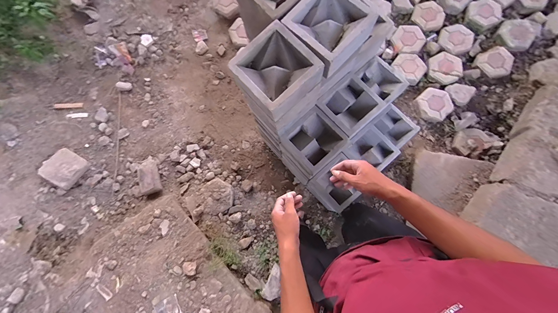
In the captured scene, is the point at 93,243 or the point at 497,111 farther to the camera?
the point at 497,111

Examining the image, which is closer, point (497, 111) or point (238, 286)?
point (238, 286)

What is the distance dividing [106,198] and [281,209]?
141.5 cm

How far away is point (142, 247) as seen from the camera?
1179mm

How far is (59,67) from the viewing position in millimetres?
1620

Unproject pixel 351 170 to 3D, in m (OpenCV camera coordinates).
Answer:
(0.174, 0.034, 0.574)

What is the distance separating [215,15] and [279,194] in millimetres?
1328

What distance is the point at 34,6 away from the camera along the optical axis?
4.765 ft

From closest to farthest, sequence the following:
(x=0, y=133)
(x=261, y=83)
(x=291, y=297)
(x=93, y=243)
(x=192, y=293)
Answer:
(x=291, y=297)
(x=261, y=83)
(x=192, y=293)
(x=93, y=243)
(x=0, y=133)

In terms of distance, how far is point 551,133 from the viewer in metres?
1.300

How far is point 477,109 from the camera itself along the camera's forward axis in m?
1.535

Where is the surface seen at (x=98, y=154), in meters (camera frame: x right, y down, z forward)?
(-1.171, -0.016, 1.550)

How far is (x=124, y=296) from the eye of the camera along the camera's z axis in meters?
1.078

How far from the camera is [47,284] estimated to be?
3.866ft

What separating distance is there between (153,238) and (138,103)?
3.104 feet

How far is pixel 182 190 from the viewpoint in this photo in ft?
4.857

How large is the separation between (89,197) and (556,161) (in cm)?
259.2

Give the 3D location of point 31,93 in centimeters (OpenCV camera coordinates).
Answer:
(-162.5, -41.3, 157.3)

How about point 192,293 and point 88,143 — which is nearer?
point 192,293

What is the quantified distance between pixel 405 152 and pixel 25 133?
2.392m

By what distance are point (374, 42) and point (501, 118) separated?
4.043 ft

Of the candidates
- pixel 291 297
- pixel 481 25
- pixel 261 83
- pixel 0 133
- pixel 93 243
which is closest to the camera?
pixel 291 297

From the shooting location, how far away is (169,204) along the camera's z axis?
4.296ft
